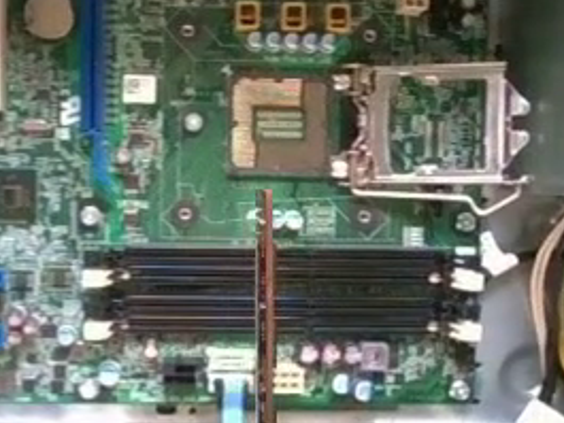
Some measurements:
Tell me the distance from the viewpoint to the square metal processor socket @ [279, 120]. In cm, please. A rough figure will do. ~35 centimeters
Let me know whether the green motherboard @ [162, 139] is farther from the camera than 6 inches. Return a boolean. True
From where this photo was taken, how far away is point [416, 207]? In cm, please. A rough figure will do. ~36 centimeters
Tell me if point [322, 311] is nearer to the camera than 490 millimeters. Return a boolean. True
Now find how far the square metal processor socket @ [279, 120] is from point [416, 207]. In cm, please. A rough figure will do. ~7 centimeters
